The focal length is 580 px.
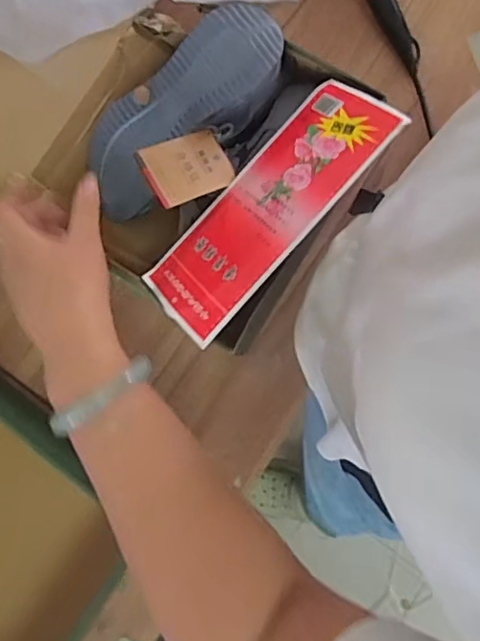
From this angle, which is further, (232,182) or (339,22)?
(339,22)

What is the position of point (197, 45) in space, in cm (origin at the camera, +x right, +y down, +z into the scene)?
(-4.8, -30.0, 58.7)

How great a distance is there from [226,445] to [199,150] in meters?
0.331

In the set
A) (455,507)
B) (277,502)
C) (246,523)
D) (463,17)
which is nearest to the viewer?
(455,507)

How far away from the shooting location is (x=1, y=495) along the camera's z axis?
2.531ft

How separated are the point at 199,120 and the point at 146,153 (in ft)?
0.246

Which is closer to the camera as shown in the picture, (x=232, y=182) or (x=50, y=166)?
(x=232, y=182)

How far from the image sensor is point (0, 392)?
63.9 centimetres

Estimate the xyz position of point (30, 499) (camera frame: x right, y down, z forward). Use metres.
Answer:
(-0.257, 0.209, 0.784)

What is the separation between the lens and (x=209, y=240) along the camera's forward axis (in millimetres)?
592

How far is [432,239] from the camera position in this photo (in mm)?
270

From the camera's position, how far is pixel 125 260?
2.338ft

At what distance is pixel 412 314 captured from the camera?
0.267 meters

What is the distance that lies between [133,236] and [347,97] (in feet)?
1.023

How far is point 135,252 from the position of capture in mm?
713

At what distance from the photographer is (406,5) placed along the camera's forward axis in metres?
0.718

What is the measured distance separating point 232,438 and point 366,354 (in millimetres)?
414

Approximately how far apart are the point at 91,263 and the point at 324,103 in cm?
33.3

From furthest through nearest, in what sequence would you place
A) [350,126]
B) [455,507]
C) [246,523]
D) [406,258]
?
[350,126], [246,523], [406,258], [455,507]

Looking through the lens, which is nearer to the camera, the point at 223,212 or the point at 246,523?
the point at 246,523

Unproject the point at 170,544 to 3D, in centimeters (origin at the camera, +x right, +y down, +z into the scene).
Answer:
(-3.8, 12.0, 35.6)

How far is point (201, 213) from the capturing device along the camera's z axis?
622mm

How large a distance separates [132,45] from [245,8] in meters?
0.150
